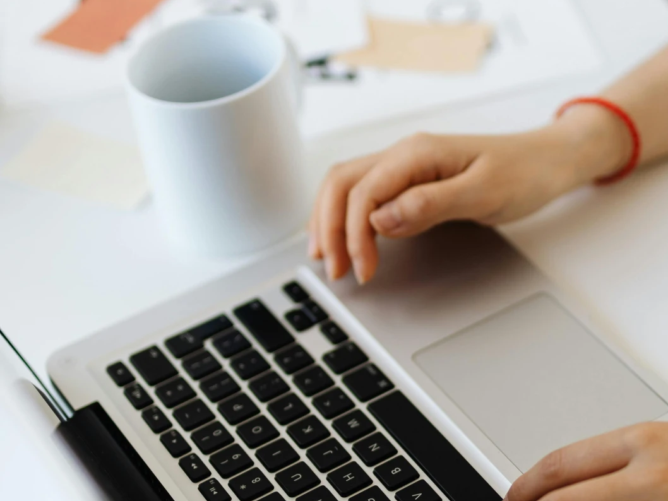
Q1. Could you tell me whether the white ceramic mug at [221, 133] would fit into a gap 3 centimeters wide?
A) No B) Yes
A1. A

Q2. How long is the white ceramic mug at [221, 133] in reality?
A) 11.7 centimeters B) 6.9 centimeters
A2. A

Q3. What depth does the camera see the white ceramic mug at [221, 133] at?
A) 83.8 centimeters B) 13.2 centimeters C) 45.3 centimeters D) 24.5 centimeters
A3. A

